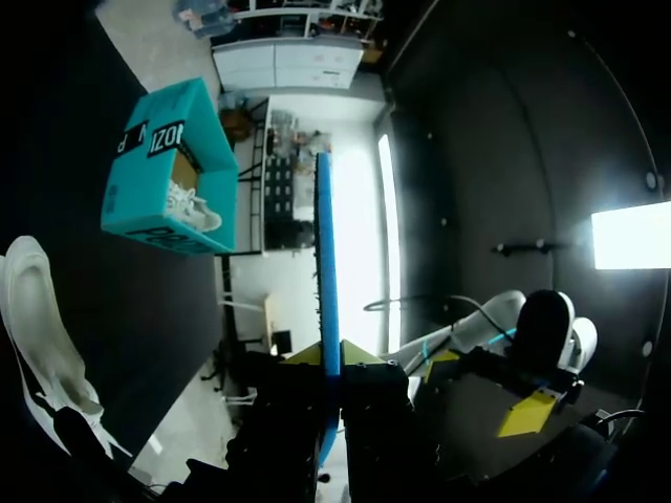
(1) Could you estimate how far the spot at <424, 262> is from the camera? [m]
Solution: About 3.121 m
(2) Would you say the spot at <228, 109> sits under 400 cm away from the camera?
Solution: Yep
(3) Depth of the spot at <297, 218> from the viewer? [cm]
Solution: About 279.7 cm
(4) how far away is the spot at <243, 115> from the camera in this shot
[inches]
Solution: About 99.2 in
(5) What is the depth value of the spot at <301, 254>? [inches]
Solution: About 121.6 in
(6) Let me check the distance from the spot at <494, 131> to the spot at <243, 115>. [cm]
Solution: About 330.9 cm
